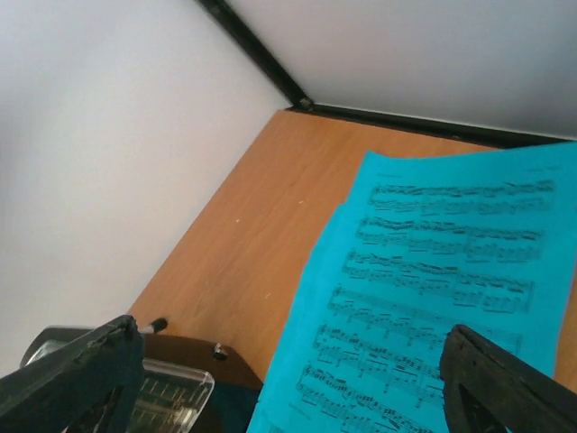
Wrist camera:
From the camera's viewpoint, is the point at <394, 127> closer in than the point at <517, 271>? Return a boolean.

false

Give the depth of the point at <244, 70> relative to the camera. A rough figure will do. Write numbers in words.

six hundred twenty-seven millimetres

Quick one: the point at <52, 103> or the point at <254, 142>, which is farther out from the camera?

the point at <254, 142>

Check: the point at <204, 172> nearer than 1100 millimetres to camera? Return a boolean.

true

